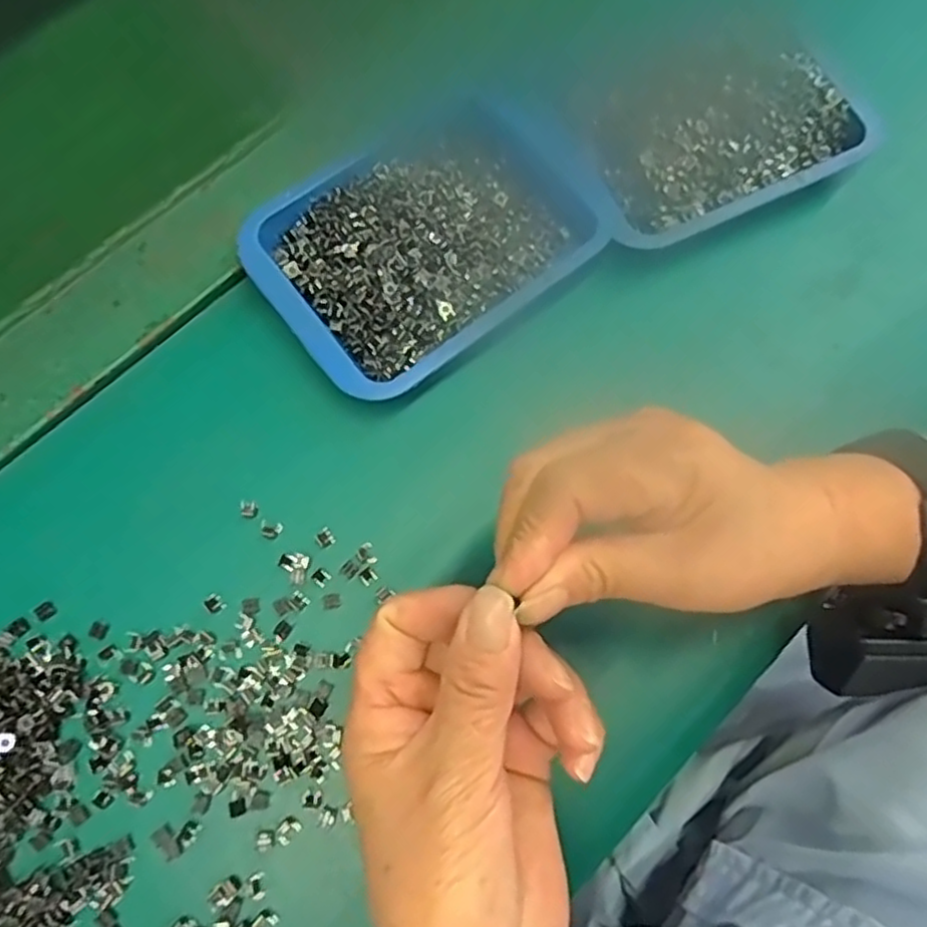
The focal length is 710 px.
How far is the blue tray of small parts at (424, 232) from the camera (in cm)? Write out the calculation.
Edges: (293, 332), (555, 142)
Actual span: about 15.9 cm
Span in the image = sqrt((555 - 293)^2 + (332 - 142)^2) = 324 px
Depth = focal length * actual span / span in the image = 710 * 15.9 / 324 = 34.8 cm
